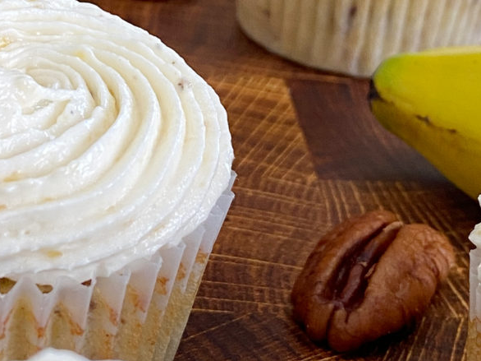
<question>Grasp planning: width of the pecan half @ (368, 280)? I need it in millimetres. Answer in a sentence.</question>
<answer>In reality, the pecan half @ (368, 280) is 19 millimetres wide.</answer>
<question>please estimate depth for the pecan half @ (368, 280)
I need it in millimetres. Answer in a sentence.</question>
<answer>The scene depth at the pecan half @ (368, 280) is 255 millimetres.</answer>
